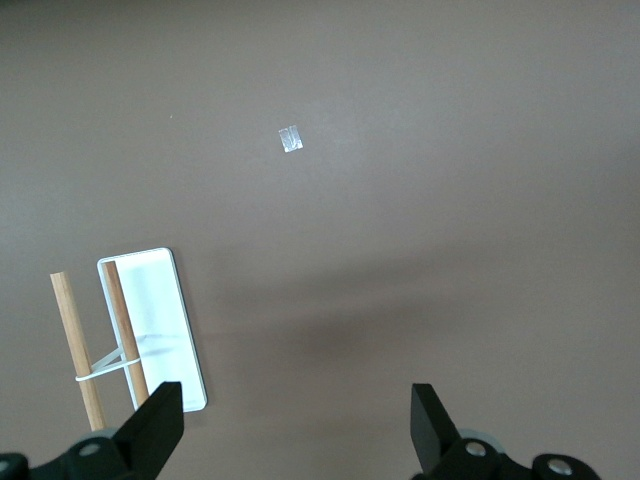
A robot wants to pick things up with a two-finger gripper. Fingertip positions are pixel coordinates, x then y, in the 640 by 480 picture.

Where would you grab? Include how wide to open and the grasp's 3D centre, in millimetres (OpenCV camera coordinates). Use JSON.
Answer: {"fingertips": [[112, 343], [122, 386]], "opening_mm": 52, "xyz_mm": [-234, 138, 438]}

